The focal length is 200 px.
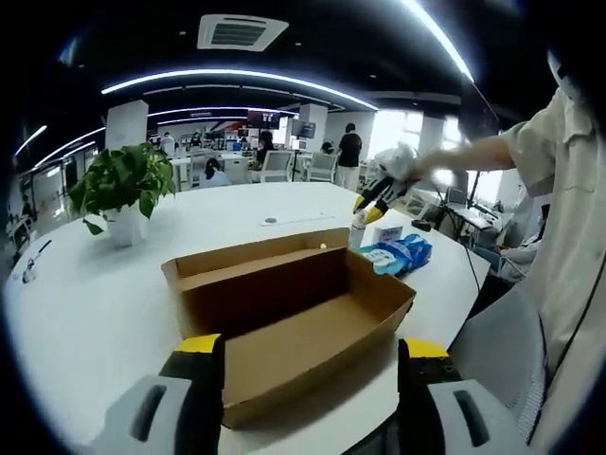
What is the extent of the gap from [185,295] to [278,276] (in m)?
0.138

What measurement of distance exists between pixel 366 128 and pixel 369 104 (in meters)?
0.742

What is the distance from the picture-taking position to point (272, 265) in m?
0.280

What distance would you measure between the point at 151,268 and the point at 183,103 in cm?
641.9

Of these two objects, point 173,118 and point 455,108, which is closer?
point 455,108

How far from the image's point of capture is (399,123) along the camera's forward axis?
13.332ft

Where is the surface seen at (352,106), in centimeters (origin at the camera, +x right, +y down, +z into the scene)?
(117.8, -413.2, 472.3)

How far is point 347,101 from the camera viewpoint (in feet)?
14.490

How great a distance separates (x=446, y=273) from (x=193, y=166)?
3.104 meters

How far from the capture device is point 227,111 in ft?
15.838

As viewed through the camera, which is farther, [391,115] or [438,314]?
[391,115]

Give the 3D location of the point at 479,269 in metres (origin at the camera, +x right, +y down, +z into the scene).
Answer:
(0.616, 0.082, 0.543)

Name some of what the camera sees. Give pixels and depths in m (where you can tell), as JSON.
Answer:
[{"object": "brown cardboard shoe box", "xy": [312, 322], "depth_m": 0.306}, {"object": "potted plant", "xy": [123, 185]}, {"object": "round white table", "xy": [84, 303]}, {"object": "bottle", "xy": [358, 234], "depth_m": 0.478}]

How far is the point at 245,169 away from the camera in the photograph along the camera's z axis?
2.828m

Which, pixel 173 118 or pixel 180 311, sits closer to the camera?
pixel 180 311

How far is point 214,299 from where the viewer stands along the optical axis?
0.776 ft

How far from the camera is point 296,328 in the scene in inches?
11.47

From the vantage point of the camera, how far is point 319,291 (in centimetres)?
35.5
